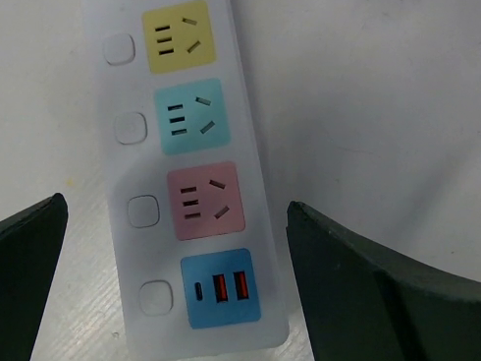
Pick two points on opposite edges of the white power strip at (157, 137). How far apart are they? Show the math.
True size ≈ 7.4 cm
Opposite edges: (104, 145), (251, 125)
Apparent size = √((251 - 104)² + (145 - 125)²) = 148 px
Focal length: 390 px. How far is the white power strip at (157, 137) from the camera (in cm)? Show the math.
Depth = focal length · true size / apparent size = 390 · 7.4 / 148 = 19.5 cm
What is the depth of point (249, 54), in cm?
21.8
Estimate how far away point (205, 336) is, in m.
0.179
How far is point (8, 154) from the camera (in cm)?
23.1
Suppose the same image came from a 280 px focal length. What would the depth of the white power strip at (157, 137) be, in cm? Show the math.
Depth = focal length · true size / apparent size = 280 · 7.4 / 148 = 14.0 cm
